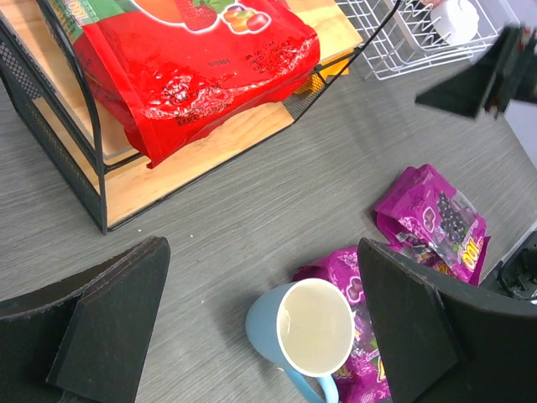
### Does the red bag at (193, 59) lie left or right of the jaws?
Left

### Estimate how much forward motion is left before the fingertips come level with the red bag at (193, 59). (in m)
0.093m

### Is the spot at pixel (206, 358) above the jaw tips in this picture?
No

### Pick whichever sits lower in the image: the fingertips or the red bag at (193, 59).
The fingertips

